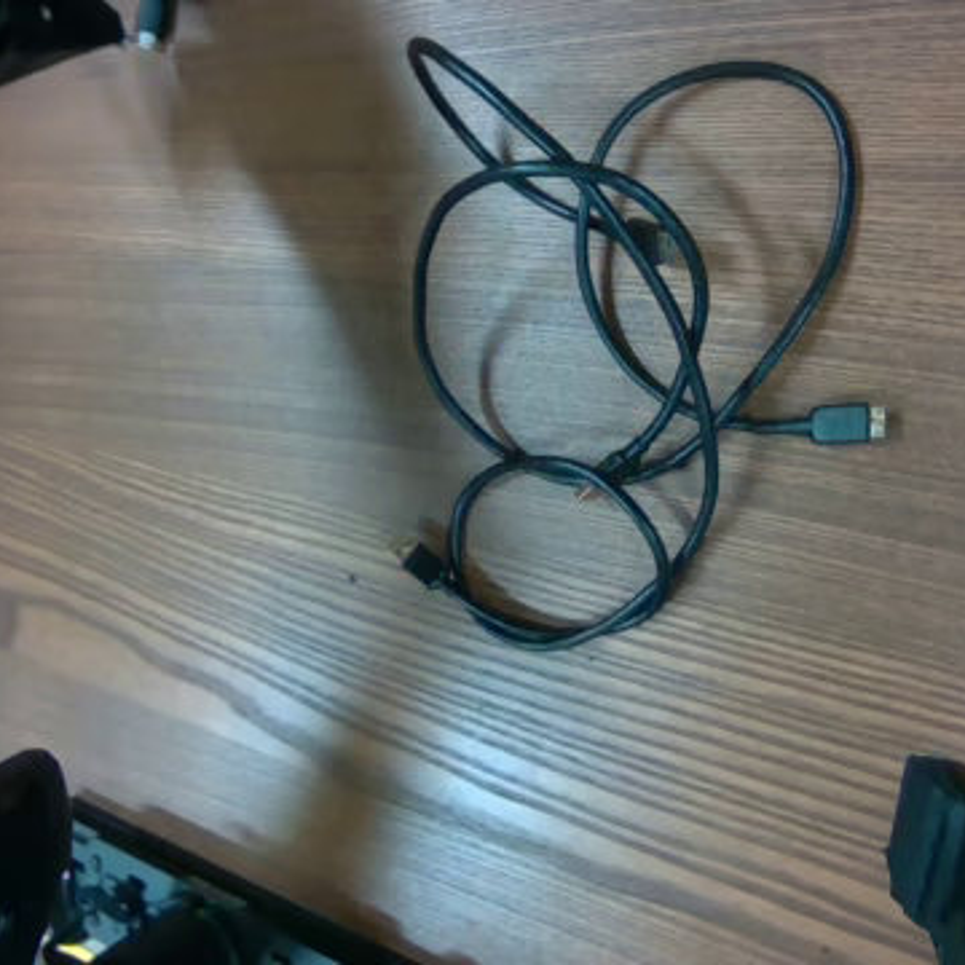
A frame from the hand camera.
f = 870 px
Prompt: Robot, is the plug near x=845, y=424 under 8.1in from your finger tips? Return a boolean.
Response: false

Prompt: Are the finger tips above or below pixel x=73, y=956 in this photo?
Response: above

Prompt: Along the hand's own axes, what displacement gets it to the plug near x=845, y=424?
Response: right by 5.2in / down by 1.8in / forward by 9.3in

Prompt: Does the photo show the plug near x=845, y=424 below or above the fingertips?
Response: above

